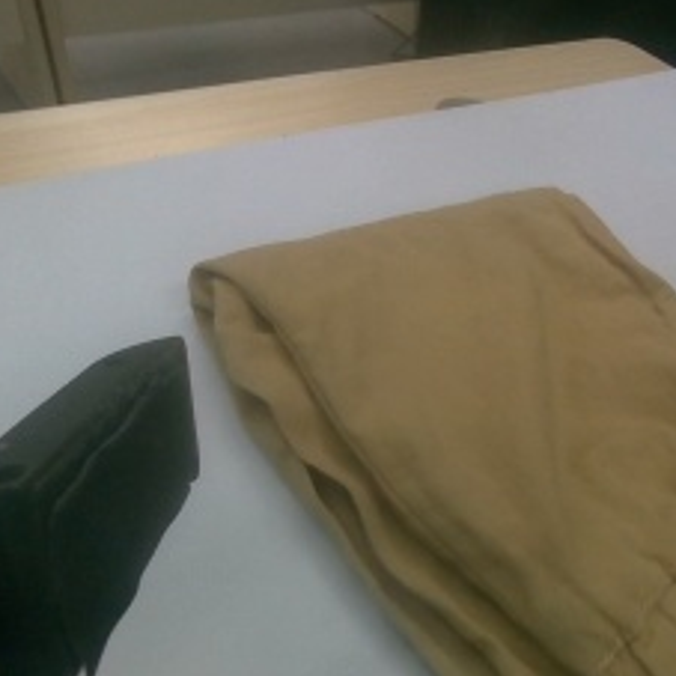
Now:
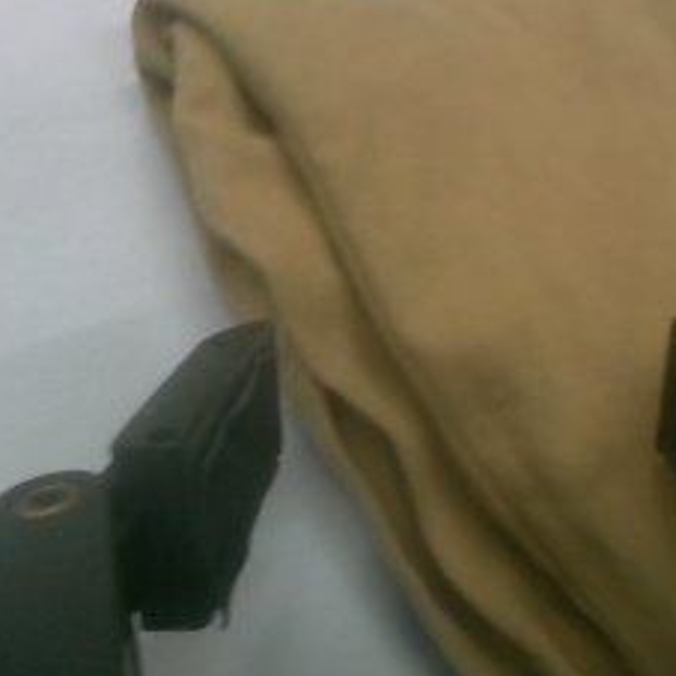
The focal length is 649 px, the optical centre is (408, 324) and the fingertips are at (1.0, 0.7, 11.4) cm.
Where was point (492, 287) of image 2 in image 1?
[401, 403]
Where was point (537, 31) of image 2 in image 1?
[431, 253]
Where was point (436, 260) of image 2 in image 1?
[369, 387]
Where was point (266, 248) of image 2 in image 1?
[269, 391]
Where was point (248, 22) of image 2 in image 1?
[254, 272]
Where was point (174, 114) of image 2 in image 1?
[214, 328]
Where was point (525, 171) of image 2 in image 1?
[423, 336]
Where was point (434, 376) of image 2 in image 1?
[368, 449]
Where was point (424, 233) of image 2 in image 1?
[360, 377]
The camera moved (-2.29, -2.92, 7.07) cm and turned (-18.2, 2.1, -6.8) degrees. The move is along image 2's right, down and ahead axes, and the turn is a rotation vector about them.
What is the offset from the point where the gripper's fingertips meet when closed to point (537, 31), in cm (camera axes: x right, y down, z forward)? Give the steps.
Same point in image 1: (431, 253)
Lens distortion: small
With the camera's turn undone = (431, 253) rotated by (18.2, -2.1, 6.8) degrees = (430, 32)
Parallax in x = 430 − 537 = -107 px
Pixels from centre = 430 − 408 = 22 px
Depth = (focal length × move right − pixels from centre × move ahead) / parallax = (649 × (-2.29) − 22 × 7.07) / (-107) = (-1486.21 − 155.54) / (-107) = -1641.75 / (-107) = 15.3 cm
Right of the camera = (x − centre x) × depth / focal length = (537 − 408) × 15.3 / 649 = 3.0 cm
Down from the camera = (y − centre y) × depth / focal length = (31 − 324) × 15.3 / 649 = -6.9 cm
From the fingertips = (right, down, depth) − fingertips = (3.0, -6.9, 15.3) − (1.0, 0.7, 11.4) = (2.0, -7.6, 3.9) cm
Between the fingers? no
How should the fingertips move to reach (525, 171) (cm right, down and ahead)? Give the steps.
Same point in image 1: (423, 336)
Lens distortion: small
With the camera's turn undone = (423, 336) rotated by (18.2, -2.1, 6.8) degrees = (410, 125)
Parallax in x = 410 − 525 = -115 px
Pixels from centre = 410 − 408 = 2 px
Depth = (focal length × move right − pixels from centre × move ahead) / parallax = (649 × (-2.29) − 2 × 7.07) / (-115) = (-1486.21 − 14.14) / (-115) = -1500.35 / (-115) = 13.0 cm
Right of the camera = (x − centre x) × depth / focal length = (525 − 408) × 13.0 / 649 = 2.3 cm
Down from the camera = (y − centre y) × depth / focal length = (171 − 324) × 13.0 / 649 = -3.1 cm
From the fingertips = (right, down, depth) − fingertips = (2.3, -3.1, 13.0) − (1.0, 0.7, 11.4) = (1.3, -3.8, 1.6) cm
Between the fingers? no
